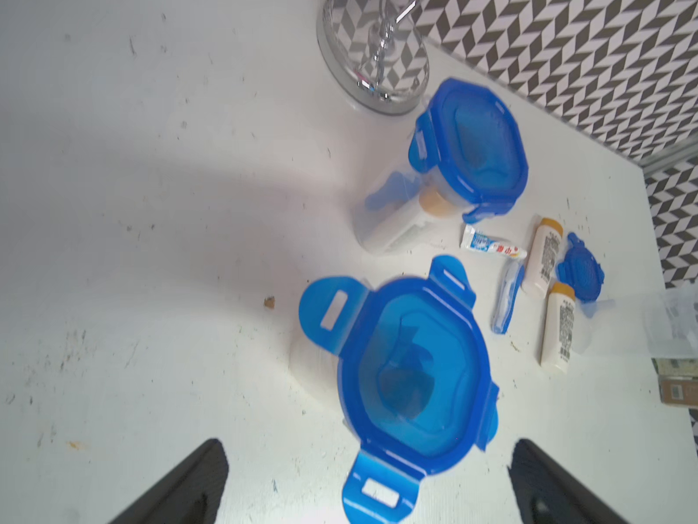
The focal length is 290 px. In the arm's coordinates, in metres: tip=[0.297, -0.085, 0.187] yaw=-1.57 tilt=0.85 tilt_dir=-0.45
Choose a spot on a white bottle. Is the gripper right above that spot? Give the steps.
White bottle: pixel (544, 254)
Going straight down, the gripper lands at: (266, 399)
Error right in the image ≈ 0.356 m
Error up in the image ≈ 0.165 m
Image right, in the arm's axes = (cos(yaw), sin(yaw)) = (cos(-1.57), sin(-1.57)) = (0.001, -1.000)
Image up, in the arm's axes = (-sin(yaw), cos(yaw)) = (1.000, 0.001)
Move = error right * image right + error up * image up = 0.356 * (0.001, -1.000) + 0.165 * (1.000, 0.001) = (0.165, -0.356) m
Goal = tip + move = (0.297, -0.085) + (0.165, -0.356) = (0.462, -0.441) m
Distance to move = sqrt(0.165^2 + (-0.356)^2) = 0.392 m
Lined up (within 0.02 m)? 0.392 >= 0.02, so no
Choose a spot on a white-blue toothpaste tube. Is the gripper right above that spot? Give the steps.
White-blue toothpaste tube: pixel (494, 245)
Going straight down, the gripper lands at: (266, 399)
Error right in the image ≈ 0.271 m
Error up in the image ≈ 0.167 m
Image right, in the arm's axes = (cos(yaw), sin(yaw)) = (cos(-1.57), sin(-1.57)) = (0.001, -1.000)
Image up, in the arm's axes = (-sin(yaw), cos(yaw)) = (1.000, 0.001)
Move = error right * image right + error up * image up = 0.271 * (0.001, -1.000) + 0.167 * (1.000, 0.001) = (0.167, -0.271) m
Goal = tip + move = (0.297, -0.085) + (0.167, -0.271) = (0.464, -0.356) m
Distance to move = sqrt(0.167^2 + (-0.271)^2) = 0.318 m
Lined up (within 0.02 m)? 0.318 >= 0.02, so no
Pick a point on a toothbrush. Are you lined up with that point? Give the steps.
Toothbrush: pixel (507, 295)
Going straight down, the gripper lands at: (266, 399)
Error right in the image ≈ 0.296 m
Error up in the image ≈ 0.109 m
Image right, in the arm's axes = (cos(yaw), sin(yaw)) = (cos(-1.57), sin(-1.57)) = (0.001, -1.000)
Image up, in the arm's axes = (-sin(yaw), cos(yaw)) = (1.000, 0.001)
Move = error right * image right + error up * image up = 0.296 * (0.001, -1.000) + 0.109 * (1.000, 0.001) = (0.109, -0.296) m
Goal = tip + move = (0.297, -0.085) + (0.109, -0.296) = (0.406, -0.381) m
Distance to move = sqrt(0.109^2 + (-0.296)^2) = 0.315 m
Lined up (within 0.02 m)? 0.315 >= 0.02, so no
